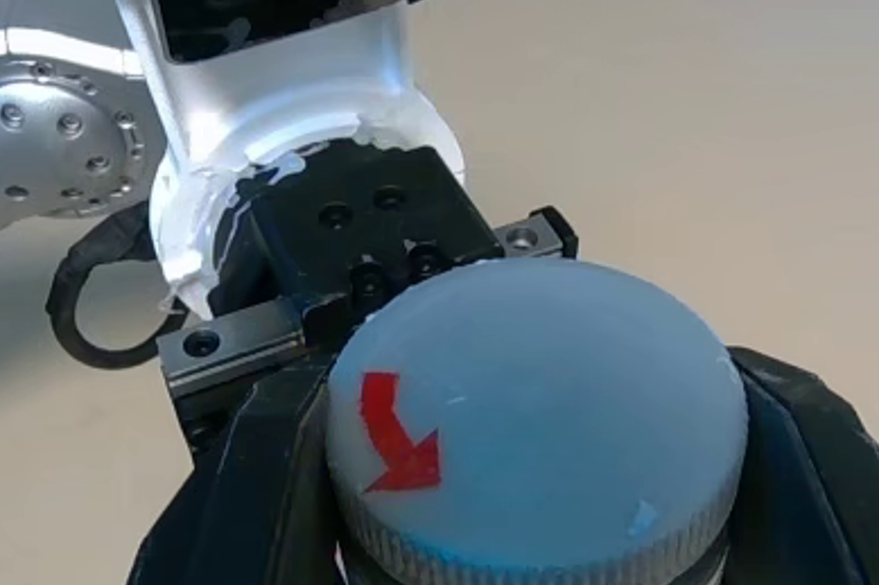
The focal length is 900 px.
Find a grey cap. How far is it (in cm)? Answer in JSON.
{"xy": [541, 421], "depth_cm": 10.4}
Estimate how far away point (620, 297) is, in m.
0.118
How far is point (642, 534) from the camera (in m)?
0.094
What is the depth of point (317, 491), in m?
0.098
